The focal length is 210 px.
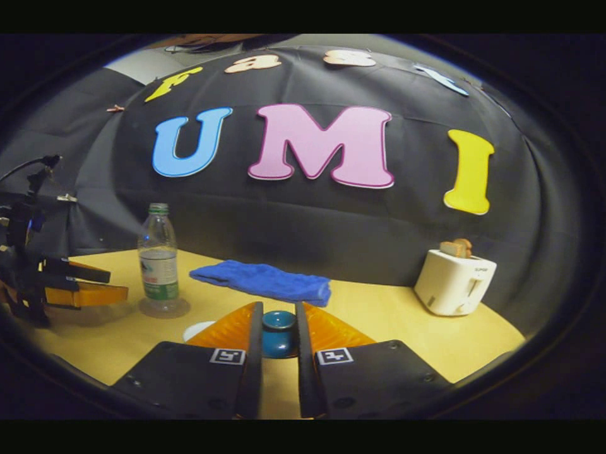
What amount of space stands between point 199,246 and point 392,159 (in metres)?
0.71

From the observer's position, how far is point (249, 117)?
567 millimetres

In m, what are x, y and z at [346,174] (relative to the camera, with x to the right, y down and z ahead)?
(0.119, -0.161, 0.519)

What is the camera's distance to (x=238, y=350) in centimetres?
6.6

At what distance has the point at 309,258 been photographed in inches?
23.28

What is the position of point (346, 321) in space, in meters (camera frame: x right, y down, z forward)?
(0.090, 0.206, 0.347)

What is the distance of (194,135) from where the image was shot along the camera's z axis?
58.8 cm

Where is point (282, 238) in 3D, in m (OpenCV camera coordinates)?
(-0.060, 0.039, 0.591)

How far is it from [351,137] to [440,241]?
43.2cm

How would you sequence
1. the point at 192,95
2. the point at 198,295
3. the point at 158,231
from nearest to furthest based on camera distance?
the point at 158,231
the point at 198,295
the point at 192,95

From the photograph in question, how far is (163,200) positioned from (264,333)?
29.82 inches

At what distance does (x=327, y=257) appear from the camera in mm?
581

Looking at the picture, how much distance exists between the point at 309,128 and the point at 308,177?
175mm

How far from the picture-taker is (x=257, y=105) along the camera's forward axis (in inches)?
22.28

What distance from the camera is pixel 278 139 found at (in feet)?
1.79

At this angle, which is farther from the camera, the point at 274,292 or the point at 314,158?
the point at 314,158

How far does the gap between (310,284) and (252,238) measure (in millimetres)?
248

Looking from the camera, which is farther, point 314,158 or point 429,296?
point 314,158

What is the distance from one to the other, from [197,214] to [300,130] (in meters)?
0.46

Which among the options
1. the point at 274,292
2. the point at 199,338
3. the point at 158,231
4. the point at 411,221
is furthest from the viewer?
the point at 411,221

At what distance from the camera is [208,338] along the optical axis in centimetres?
7.9

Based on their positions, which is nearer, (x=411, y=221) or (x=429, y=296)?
(x=429, y=296)

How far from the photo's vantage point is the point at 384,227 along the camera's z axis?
1.741 feet
